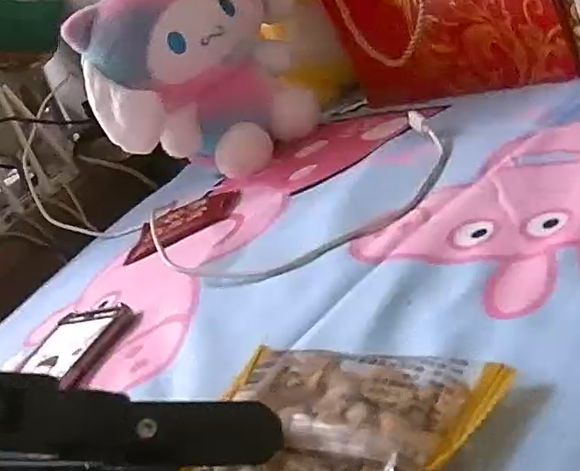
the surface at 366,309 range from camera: 251mm
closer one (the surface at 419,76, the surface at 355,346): the surface at 355,346
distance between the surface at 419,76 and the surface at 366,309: 307mm
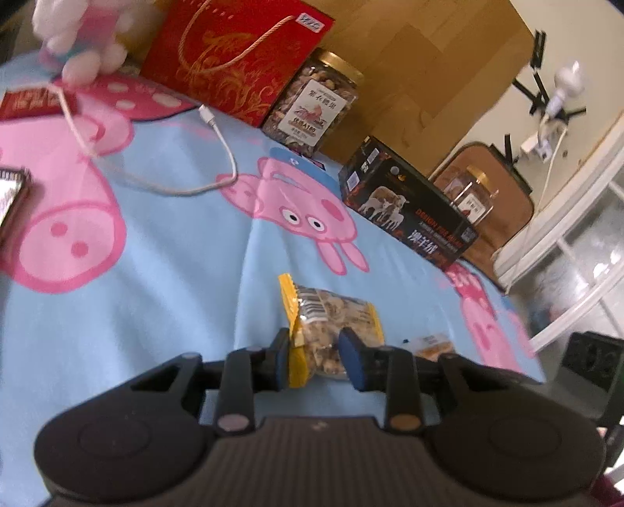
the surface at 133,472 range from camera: 37mm
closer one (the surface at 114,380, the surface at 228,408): the surface at 228,408
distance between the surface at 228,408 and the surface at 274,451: 20mm
